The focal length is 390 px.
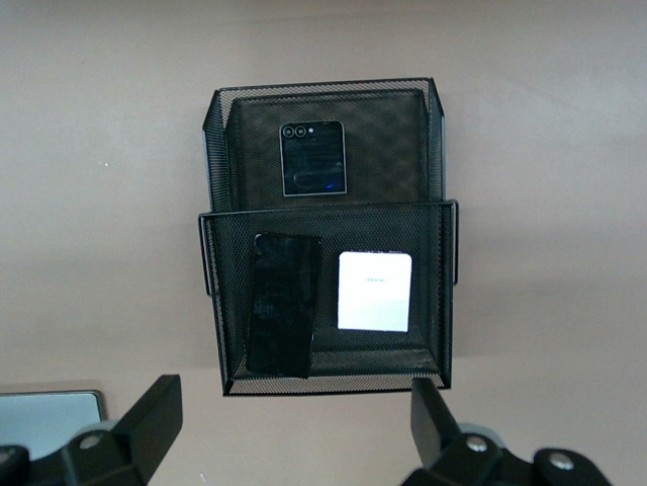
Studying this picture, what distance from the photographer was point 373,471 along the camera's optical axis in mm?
605

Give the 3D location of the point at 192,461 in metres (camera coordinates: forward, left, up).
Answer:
(0.611, 0.210, -0.341)

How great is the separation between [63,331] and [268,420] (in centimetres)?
33.5

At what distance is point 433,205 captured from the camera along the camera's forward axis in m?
0.37

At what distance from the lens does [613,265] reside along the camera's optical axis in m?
0.54

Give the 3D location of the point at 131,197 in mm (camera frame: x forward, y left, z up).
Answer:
(539, 268, 65)

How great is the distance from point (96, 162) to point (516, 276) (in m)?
0.60

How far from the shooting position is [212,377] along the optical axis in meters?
0.58

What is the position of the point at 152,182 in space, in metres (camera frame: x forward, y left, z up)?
(0.534, 0.238, 0.085)

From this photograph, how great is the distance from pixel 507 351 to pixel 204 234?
451mm

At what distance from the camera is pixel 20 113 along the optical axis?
52.2 centimetres

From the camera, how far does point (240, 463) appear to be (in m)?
0.61

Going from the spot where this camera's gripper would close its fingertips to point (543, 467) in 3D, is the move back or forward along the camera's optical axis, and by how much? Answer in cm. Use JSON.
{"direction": "back", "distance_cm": 6.9}

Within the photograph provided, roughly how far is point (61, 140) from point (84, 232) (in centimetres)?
12.8

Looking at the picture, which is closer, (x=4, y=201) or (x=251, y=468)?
(x=4, y=201)

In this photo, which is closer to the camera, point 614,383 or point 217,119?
point 217,119

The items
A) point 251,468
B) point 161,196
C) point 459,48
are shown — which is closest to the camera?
point 459,48

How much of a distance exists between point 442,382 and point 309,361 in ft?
0.48

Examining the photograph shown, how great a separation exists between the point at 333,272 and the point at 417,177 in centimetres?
19.1

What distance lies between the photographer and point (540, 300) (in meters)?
0.55

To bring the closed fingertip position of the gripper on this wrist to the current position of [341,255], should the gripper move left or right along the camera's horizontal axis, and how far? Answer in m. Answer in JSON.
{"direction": "right", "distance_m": 0.027}

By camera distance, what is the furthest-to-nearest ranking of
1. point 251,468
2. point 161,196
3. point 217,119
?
point 251,468 → point 161,196 → point 217,119

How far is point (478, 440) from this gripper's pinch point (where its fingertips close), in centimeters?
7.9

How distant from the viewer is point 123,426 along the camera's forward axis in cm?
11.4

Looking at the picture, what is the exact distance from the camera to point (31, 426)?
60.0 cm

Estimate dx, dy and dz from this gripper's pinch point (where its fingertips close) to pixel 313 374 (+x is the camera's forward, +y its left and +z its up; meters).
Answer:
(0.281, 0.003, -0.087)
